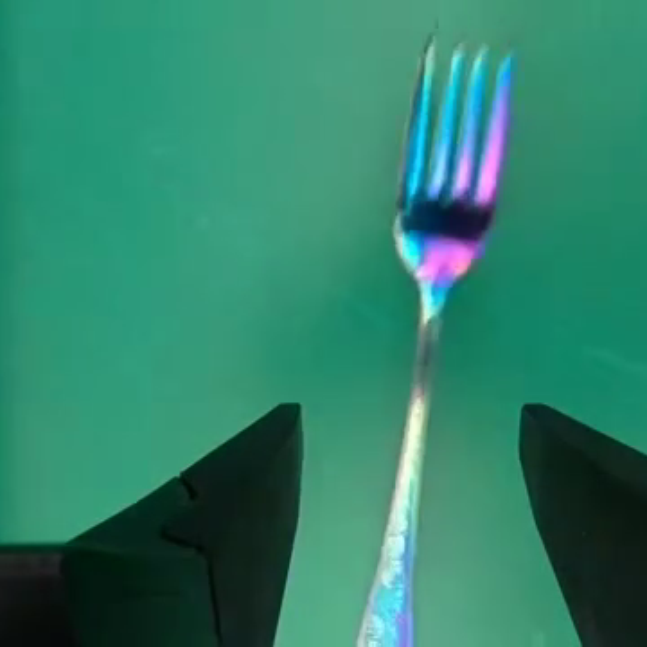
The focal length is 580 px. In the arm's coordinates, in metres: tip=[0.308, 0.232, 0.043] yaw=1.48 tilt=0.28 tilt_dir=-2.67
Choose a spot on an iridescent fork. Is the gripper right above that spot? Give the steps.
Iridescent fork: at (450, 182)
Where the gripper would land: (423, 381)
Error right in the picture ≈ 0.006 m
Error up in the picture ≈ 0.051 m
Picture right, in the arm's axes = (cos(yaw), sin(yaw)) = (cos(1.48), sin(1.48)) = (0.091, 0.996)
Picture up, in the arm's axes = (-sin(yaw), cos(yaw)) = (-0.996, 0.091)
Move = error right × picture right + error up × picture up = 0.006 × (0.091, 0.996) + 0.051 × (-0.996, 0.091) = (-0.050, 0.011) m
Goal = tip + move = (0.308, 0.232) + (-0.050, 0.011) = (0.258, 0.243) m
Length of the move = √((-0.050)² + 0.011²) = 0.051 m
Lined up (within 0.02 m)? 0.051 ≥ 0.02, so no
